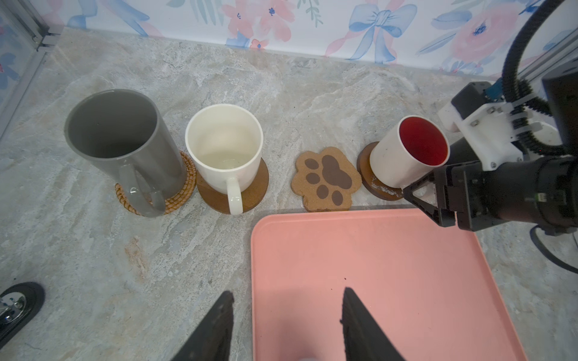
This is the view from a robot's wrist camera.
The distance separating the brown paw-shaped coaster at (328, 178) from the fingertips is 26.0cm.
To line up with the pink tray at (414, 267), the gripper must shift right.
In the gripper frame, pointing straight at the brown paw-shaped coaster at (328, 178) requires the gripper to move down.
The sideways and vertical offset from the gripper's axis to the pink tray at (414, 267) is 19.7cm to the right and 15.8cm down.
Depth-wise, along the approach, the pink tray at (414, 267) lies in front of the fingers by 15.8cm.
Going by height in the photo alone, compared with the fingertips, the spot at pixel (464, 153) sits higher.
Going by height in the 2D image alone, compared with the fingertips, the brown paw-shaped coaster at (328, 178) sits higher.
